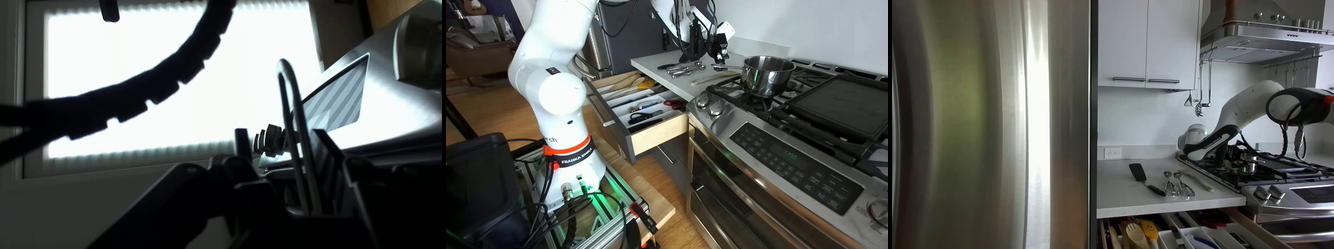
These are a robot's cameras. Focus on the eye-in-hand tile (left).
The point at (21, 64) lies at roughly 161.1 cm from the camera.
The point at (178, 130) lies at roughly 168.5 cm from the camera.
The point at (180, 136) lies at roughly 167.9 cm from the camera.
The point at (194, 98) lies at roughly 173.6 cm from the camera.
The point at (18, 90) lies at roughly 156.1 cm from the camera.
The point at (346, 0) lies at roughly 198.8 cm from the camera.
